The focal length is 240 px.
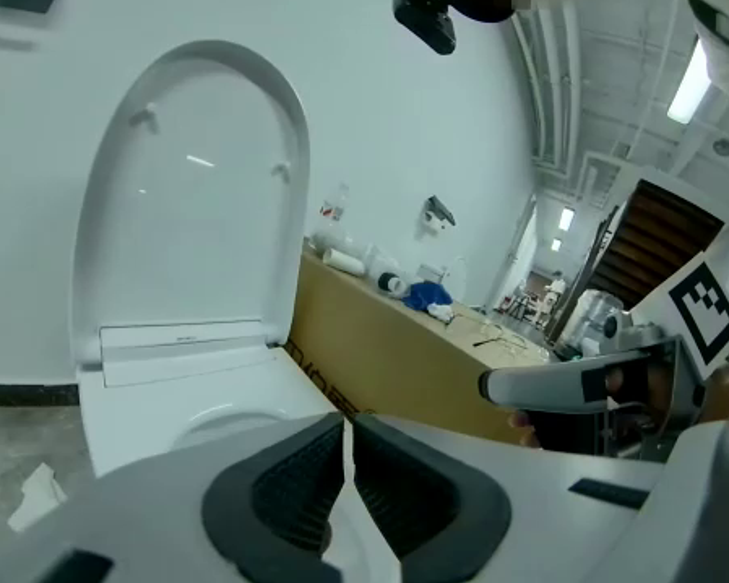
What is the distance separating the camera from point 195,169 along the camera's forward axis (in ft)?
1.036

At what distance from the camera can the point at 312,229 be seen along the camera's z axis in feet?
2.410

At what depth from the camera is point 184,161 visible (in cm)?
29.7

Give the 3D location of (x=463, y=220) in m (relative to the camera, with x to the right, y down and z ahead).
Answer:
(0.724, -0.520, 1.707)

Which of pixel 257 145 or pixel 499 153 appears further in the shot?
pixel 499 153

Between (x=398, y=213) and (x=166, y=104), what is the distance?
3.260 feet

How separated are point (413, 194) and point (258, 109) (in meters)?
0.899

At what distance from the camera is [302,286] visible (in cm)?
53.4

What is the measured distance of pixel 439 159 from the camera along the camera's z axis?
118.5cm

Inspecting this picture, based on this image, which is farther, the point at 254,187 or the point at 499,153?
the point at 499,153

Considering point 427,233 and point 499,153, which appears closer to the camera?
point 427,233

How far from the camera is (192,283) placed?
14.24 inches

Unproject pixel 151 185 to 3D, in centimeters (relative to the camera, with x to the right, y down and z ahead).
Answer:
(-30.6, -15.6, 26.9)

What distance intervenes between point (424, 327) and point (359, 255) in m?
0.307

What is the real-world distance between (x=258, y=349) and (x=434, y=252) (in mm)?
1335

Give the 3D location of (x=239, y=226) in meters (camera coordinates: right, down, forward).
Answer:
(-0.226, -0.119, 0.407)

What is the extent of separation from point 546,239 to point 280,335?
16.503 ft

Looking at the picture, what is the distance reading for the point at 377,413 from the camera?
0.397 meters

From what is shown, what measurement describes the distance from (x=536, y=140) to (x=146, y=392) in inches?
143.89

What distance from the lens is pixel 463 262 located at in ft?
4.126

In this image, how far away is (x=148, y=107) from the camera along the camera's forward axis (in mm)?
221

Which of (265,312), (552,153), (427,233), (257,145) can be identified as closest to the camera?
(257,145)

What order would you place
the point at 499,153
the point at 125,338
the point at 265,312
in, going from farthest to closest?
the point at 499,153
the point at 265,312
the point at 125,338
